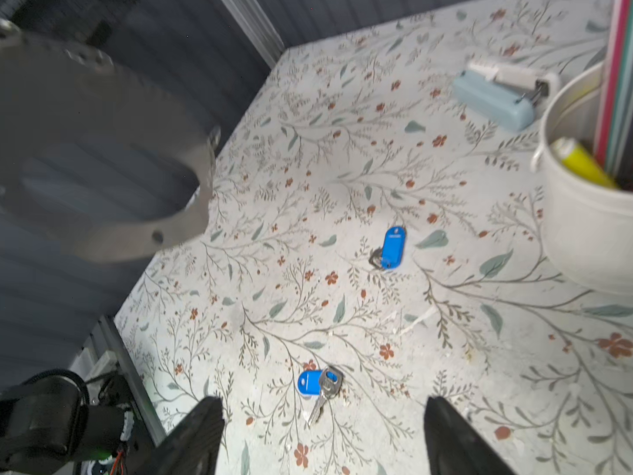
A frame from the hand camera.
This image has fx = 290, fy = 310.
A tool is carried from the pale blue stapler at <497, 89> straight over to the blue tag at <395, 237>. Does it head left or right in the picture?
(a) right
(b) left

(b)

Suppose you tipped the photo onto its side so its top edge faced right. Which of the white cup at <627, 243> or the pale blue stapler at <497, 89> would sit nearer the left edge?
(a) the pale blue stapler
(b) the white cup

(b)

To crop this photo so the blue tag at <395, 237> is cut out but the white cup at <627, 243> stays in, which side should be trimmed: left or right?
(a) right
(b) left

(b)

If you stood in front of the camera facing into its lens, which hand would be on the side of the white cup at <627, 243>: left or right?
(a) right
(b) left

(b)

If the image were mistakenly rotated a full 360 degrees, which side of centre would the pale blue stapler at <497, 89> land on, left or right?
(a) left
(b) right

(b)

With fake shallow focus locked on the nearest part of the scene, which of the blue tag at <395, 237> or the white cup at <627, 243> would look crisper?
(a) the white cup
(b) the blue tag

(a)

